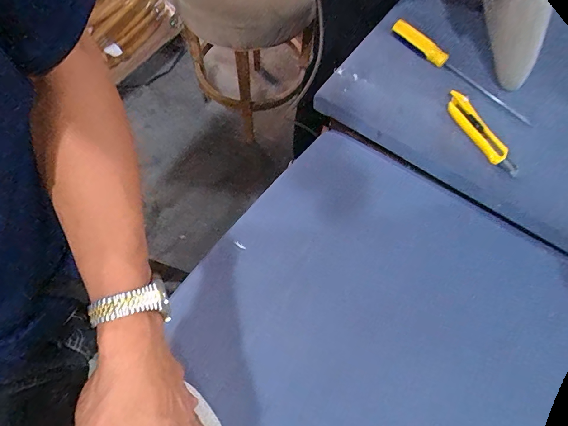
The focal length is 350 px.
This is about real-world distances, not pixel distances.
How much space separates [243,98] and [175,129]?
415mm

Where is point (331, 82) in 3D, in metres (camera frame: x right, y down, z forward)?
(0.084, -0.231, 0.621)

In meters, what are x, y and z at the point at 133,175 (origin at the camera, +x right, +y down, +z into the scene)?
(-0.121, -0.030, 0.281)

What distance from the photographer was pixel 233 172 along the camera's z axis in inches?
60.67

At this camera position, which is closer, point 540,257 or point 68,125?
point 68,125

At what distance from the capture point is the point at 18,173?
264 millimetres

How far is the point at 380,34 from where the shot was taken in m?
0.661

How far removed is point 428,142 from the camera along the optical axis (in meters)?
0.562

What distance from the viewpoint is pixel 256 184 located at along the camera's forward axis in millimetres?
1465

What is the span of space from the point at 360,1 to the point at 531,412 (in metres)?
0.672

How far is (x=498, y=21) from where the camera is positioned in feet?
1.723

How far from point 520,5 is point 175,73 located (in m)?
1.540

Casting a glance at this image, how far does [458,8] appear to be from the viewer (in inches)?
21.18

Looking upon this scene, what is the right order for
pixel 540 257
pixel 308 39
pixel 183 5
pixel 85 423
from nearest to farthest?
pixel 85 423 → pixel 540 257 → pixel 183 5 → pixel 308 39

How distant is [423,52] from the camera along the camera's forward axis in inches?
24.14

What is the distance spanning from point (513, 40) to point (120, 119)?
60.2 cm

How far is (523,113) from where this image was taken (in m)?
0.567

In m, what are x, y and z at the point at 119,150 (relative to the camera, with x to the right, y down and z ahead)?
(-0.130, -0.049, 0.277)

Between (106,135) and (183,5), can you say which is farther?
(183,5)

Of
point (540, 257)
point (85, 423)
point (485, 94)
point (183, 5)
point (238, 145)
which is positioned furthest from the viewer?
point (238, 145)

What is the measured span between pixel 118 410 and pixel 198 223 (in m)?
1.112

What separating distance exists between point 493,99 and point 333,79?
263 millimetres

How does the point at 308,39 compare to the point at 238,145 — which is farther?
the point at 238,145
